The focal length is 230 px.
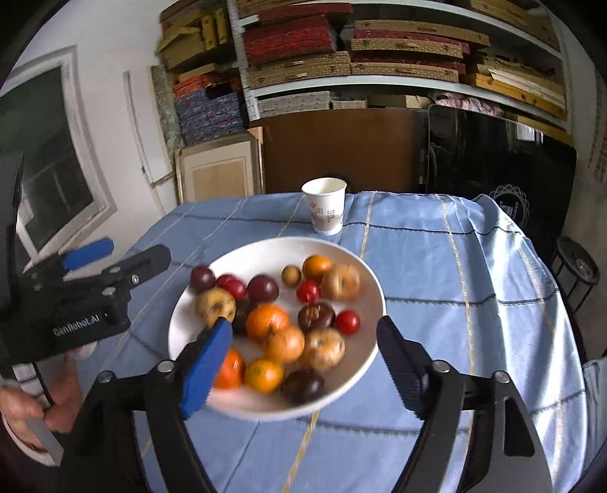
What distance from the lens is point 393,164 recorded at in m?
1.05

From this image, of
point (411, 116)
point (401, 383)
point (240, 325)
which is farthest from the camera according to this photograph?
point (411, 116)

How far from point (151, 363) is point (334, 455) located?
254mm

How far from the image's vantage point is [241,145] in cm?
116.3

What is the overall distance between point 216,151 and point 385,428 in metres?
1.45

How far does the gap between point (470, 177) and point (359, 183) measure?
0.59m

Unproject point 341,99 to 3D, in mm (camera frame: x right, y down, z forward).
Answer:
(191, -838, 1011)

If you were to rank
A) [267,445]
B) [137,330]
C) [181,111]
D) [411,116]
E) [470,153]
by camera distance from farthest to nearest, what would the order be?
1. [181,111]
2. [411,116]
3. [470,153]
4. [137,330]
5. [267,445]

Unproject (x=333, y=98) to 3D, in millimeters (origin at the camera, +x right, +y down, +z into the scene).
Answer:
(148, -845, 1016)

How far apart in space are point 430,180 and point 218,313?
112.9 cm

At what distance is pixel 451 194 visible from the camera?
37.83 inches

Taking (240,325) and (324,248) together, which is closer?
(240,325)

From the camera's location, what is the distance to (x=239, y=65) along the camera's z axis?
904mm

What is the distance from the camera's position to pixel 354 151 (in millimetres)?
1075

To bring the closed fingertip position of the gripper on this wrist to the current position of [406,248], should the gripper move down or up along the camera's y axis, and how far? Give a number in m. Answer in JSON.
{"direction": "up", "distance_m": 0.054}

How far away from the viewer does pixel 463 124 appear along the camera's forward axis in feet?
2.40

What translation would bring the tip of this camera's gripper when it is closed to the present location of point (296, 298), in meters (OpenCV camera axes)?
(-0.012, 0.015, 0.168)

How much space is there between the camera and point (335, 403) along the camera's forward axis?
194mm

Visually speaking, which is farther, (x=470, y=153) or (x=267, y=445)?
(x=470, y=153)

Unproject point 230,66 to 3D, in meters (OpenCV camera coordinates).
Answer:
(-0.523, -1.354, 1.167)

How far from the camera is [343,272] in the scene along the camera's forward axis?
0.28m

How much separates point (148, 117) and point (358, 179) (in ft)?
4.50

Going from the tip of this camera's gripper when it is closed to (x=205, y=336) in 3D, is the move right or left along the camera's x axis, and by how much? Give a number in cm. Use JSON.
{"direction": "left", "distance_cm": 4.5}

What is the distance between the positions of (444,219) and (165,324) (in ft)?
1.72

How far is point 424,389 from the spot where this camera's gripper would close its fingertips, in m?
0.08

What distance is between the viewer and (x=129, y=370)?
0.23m

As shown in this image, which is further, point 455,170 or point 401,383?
point 455,170
